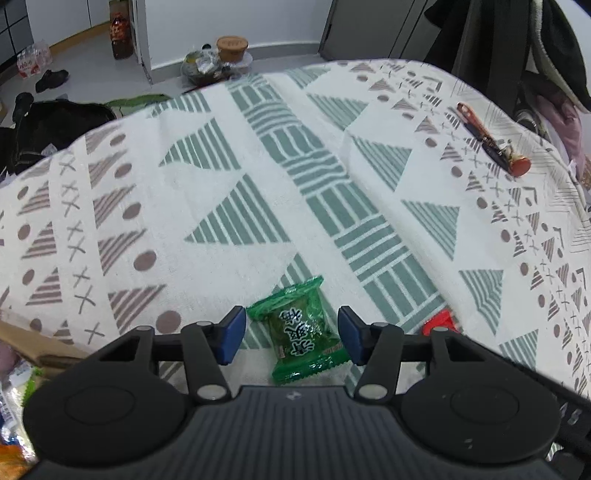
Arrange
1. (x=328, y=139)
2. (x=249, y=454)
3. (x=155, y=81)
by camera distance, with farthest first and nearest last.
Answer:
(x=155, y=81), (x=328, y=139), (x=249, y=454)

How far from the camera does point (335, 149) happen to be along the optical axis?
0.826ft

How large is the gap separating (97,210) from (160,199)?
0.198 ft

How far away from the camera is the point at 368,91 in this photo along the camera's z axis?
0.310 m

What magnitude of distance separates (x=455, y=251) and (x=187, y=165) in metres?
0.249

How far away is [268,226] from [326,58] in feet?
4.816

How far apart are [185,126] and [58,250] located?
0.167m

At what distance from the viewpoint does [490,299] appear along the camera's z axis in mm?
201

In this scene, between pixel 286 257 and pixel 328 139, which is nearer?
pixel 286 257

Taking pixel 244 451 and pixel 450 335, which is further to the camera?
pixel 450 335

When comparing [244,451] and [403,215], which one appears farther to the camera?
[403,215]

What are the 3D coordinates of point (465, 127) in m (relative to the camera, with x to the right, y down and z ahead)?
(0.260, -0.178, 0.324)

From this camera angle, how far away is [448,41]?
18.21 inches

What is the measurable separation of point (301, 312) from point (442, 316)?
0.375 feet

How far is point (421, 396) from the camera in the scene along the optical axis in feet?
0.179

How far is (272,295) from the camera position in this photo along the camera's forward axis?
17.6 centimetres

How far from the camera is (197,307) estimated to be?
168 millimetres

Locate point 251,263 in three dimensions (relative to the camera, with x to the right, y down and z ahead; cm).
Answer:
(-2.8, 1.2, 19.0)

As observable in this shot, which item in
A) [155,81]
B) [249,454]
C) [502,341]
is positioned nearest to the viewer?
[249,454]

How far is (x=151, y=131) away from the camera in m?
0.228

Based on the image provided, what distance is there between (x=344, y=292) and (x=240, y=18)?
128.0 cm

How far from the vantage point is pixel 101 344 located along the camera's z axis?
5.72 inches

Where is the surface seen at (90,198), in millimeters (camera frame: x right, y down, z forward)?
(-177, -42, 191)
